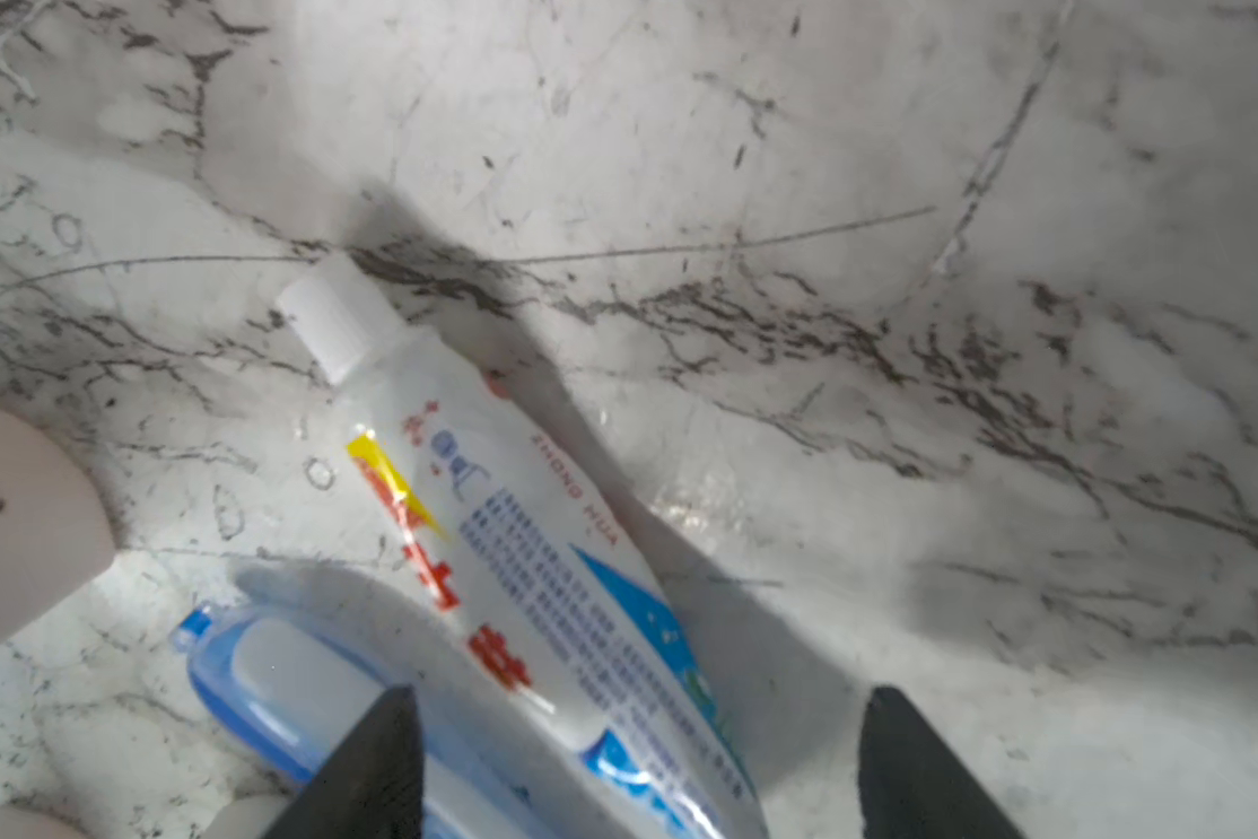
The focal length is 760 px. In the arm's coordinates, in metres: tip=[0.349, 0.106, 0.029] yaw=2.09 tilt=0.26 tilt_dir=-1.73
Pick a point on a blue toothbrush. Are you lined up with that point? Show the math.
Blue toothbrush: at (291, 680)
Where the gripper would land: (659, 705)
Error right in the image ≈ -0.063 m
Error up in the image ≈ -0.016 m (measured parallel to the ground, though from here the point appears above the landing spot)
Image right, in the arm's axes = (cos(yaw), sin(yaw)) = (cos(2.09), sin(2.09)) = (-0.496, 0.868)
Image up, in the arm's axes = (-sin(yaw), cos(yaw)) = (-0.868, -0.496)
Move = error right × image right + error up × image up = -0.063 × (-0.496, 0.868) + (-0.016) × (-0.868, -0.496) = (0.045, -0.047) m
New position = tip + move = (0.349, 0.106) + (0.045, -0.047) = (0.394, 0.059) m
Distance to move = √(0.045² + (-0.047)²) = 0.065 m
Lined up (within 0.02 m)? 0.065 ≥ 0.02, so no
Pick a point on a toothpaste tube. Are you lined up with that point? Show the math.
Toothpaste tube: at (517, 578)
Where the gripper would land: (659, 705)
Error right in the image ≈ -0.019 m
Error up in the image ≈ 0.015 m
Image right, in the arm's axes = (cos(yaw), sin(yaw)) = (cos(2.09), sin(2.09)) = (-0.496, 0.868)
Image up, in the arm's axes = (-sin(yaw), cos(yaw)) = (-0.868, -0.496)
Move = error right × image right + error up × image up = -0.019 × (-0.496, 0.868) + 0.015 × (-0.868, -0.496) = (-0.004, -0.024) m
New position = tip + move = (0.349, 0.106) + (-0.004, -0.024) = (0.345, 0.082) m
Distance to move = √((-0.004)² + (-0.024)²) = 0.024 m
Lined up (within 0.02 m)? 0.024 ≥ 0.02, so no
